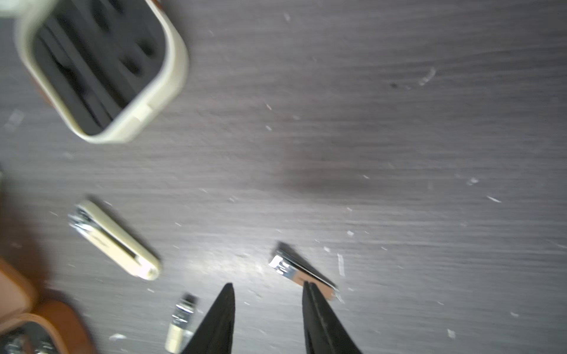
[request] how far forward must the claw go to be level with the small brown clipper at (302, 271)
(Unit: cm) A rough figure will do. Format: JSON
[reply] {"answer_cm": 5}
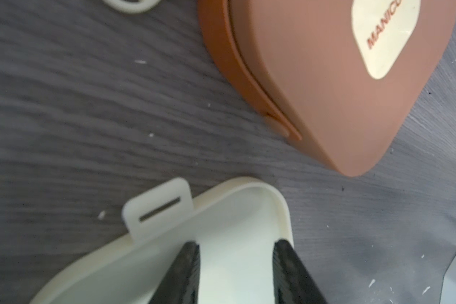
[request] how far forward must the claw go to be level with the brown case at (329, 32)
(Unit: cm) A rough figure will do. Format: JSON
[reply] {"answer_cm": 1}
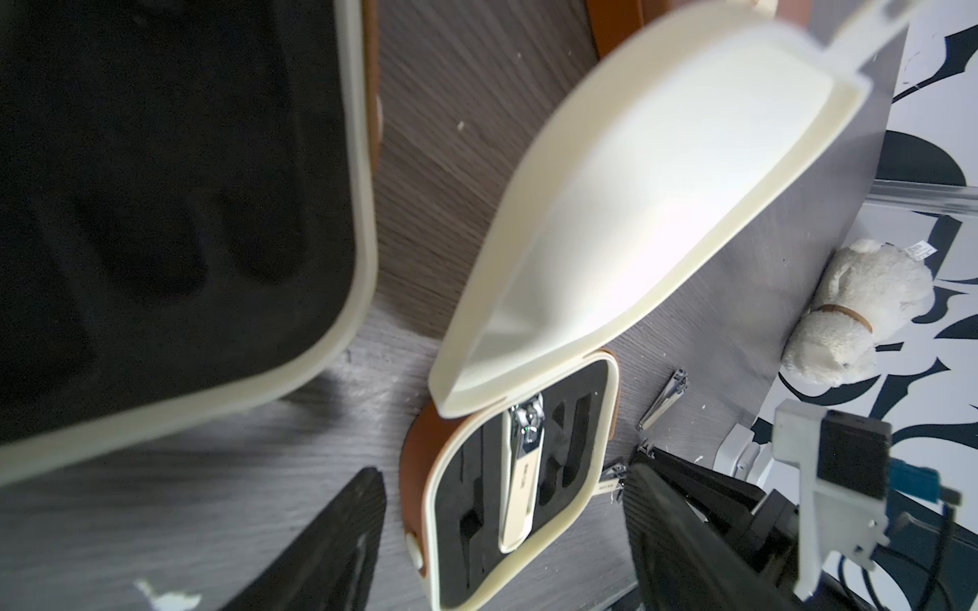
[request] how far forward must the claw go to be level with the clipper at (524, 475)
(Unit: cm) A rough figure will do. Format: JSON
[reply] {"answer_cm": 3}
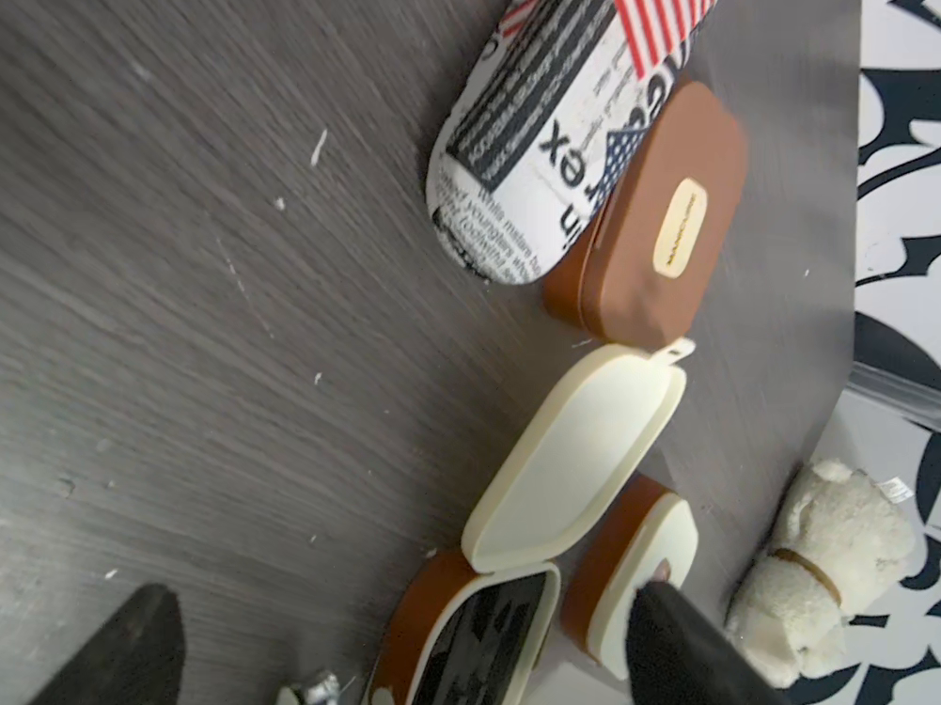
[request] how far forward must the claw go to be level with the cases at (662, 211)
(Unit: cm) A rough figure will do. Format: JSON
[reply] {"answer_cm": 18}
